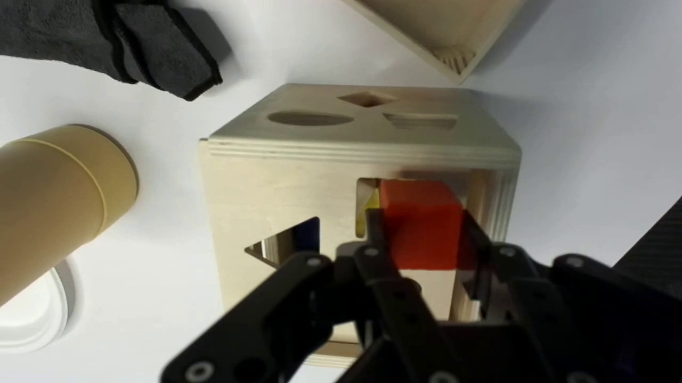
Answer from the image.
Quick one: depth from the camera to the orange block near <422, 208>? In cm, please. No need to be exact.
16
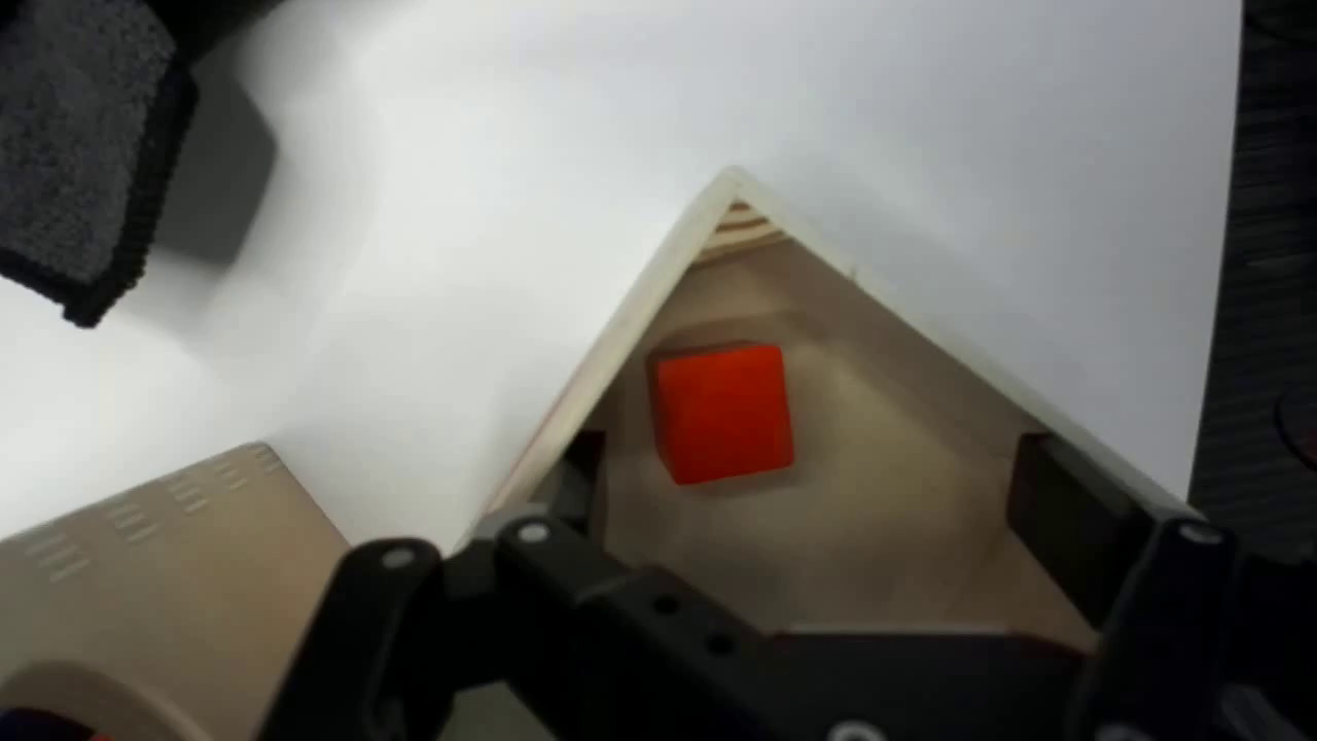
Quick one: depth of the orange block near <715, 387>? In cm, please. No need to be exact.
18
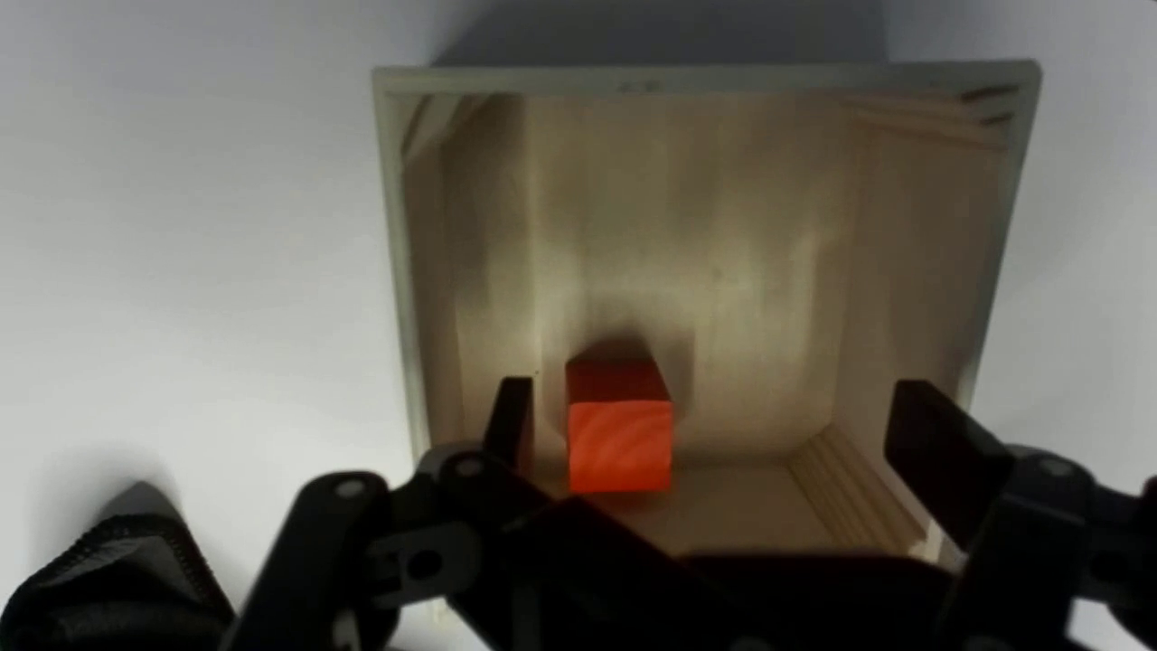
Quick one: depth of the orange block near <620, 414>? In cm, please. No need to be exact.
19
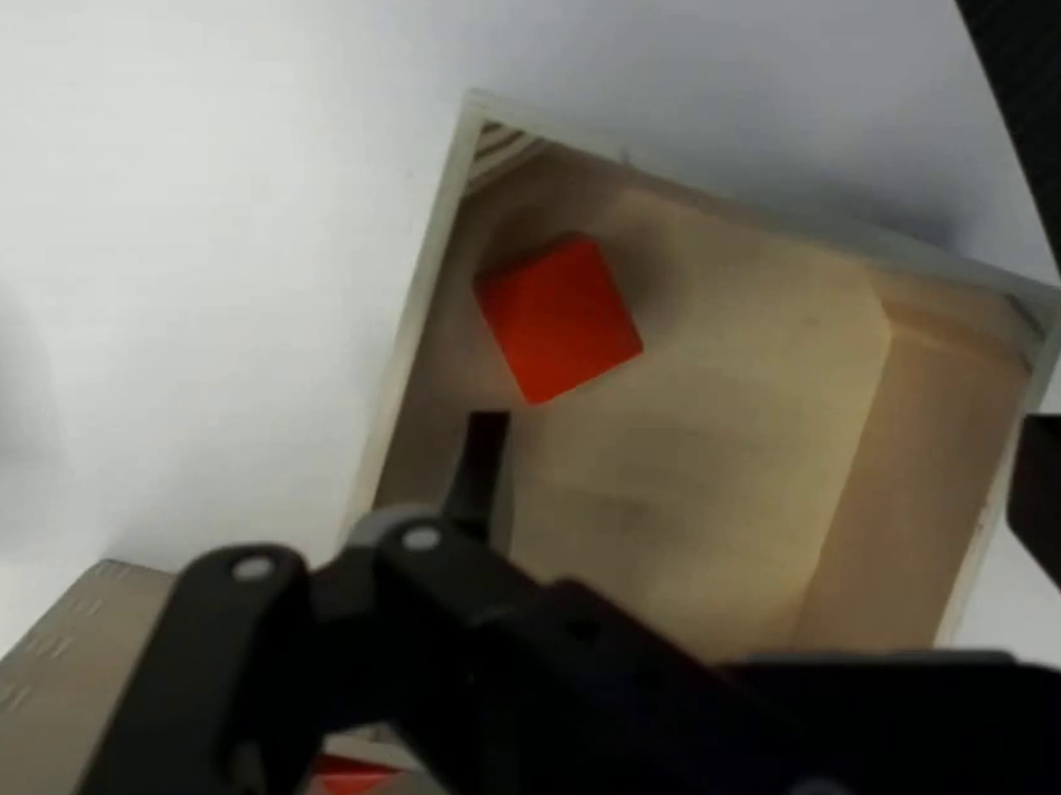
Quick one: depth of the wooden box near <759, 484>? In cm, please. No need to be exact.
26
